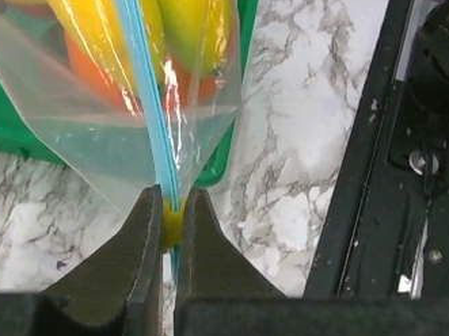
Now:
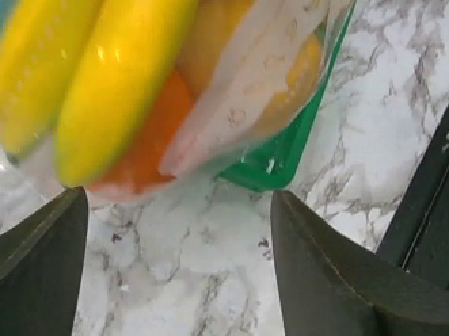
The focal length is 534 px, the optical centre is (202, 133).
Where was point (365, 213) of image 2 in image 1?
[305, 193]
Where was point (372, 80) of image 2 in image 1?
[290, 66]
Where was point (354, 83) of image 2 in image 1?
[274, 72]
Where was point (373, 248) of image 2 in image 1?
[319, 226]
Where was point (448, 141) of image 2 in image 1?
[373, 111]
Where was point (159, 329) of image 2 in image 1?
out of view
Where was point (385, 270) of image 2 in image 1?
on the gripper
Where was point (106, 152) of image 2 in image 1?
moved
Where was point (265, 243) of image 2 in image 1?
hidden
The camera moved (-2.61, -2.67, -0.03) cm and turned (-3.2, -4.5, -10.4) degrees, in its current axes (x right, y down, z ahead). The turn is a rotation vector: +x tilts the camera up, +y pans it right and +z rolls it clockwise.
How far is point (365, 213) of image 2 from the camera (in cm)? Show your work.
In image 1: (305, 193)
Lens distortion: small
Without the rotation = (305, 193) rotated by (3.2, 4.5, 10.4) degrees = (338, 186)
Parallax in x = 338 - 365 = -27 px
Pixels from centre = 338 - 202 = 136 px
Depth = (focal length * move right - pixels from centre * move ahead) / parallax = (534 * (-2.61) - 136 * (-0.03)) / (-27) = (-1393.74 - (-4.08)) / (-27) = -1389.66 / (-27) = 51.5 cm
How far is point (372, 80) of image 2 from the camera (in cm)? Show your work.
In image 1: (290, 66)
Lens distortion: small
Without the rotation = (290, 66) rotated by (3.2, 4.5, 10.4) degrees = (348, 56)
Parallax in x = 348 - 372 = -24 px
Pixels from centre = 348 - 202 = 146 px
Depth = (focal length * move right - pixels from centre * move ahead) / parallax = (534 * (-2.61) - 146 * (-0.03)) / (-24) = (-1393.74 - (-4.38)) / (-24) = -1389.36 / (-24) = 57.9 cm
